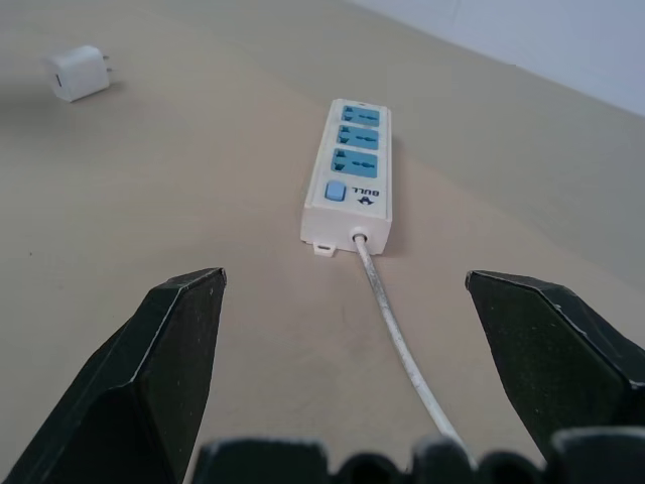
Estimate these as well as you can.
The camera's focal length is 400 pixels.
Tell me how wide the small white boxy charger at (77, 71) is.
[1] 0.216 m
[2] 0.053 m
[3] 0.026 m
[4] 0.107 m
[2] 0.053 m
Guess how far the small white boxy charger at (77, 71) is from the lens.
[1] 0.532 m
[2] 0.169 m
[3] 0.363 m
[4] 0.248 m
[3] 0.363 m
